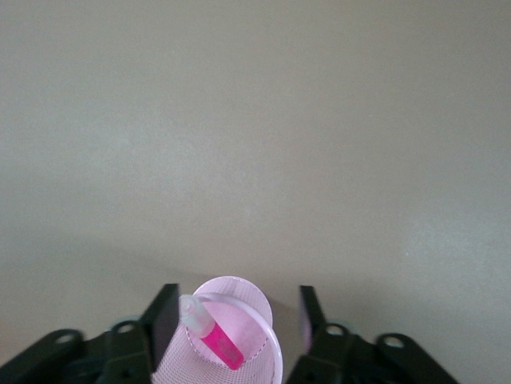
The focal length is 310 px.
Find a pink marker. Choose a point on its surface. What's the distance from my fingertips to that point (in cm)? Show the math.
Where the fingertips would meet: at (238, 312), depth ≈ 16.4 cm
Pink marker: at (194, 315), depth ≈ 18.1 cm
Forward = object depth - fingertip depth = 18.1 - 16.4 = 1.7 cm
Right of the fingertips ≈ -2.7 cm
Down from the fingertips ≈ 0.8 cm
Distance = √(forward² + right² + down²) = √(1.7² + (-2.7)² + 0.8²) = 3.3 cm
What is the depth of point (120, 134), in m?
0.307
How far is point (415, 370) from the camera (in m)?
0.091
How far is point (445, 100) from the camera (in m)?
0.301
